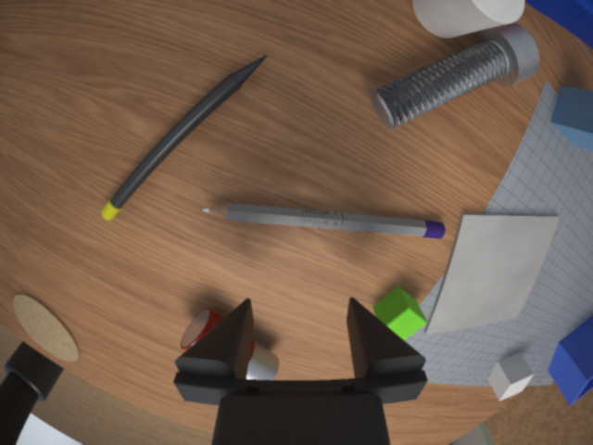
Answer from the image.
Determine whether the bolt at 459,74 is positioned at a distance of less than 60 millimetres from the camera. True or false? False
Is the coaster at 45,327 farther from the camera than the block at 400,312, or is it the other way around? My answer is the coaster.
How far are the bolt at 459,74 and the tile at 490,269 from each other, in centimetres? The distance is about 13.5 centimetres.
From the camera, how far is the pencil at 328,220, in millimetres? 142 millimetres.
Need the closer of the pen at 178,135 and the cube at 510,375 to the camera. I'd say the pen.
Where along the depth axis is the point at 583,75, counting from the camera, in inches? It's about 4.2 inches away.
